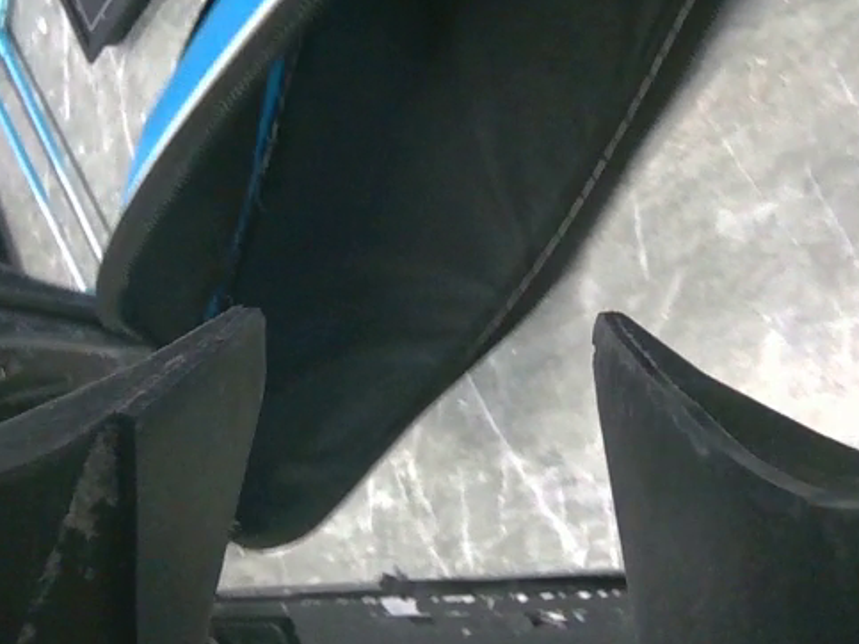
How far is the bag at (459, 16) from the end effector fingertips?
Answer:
19.8 cm
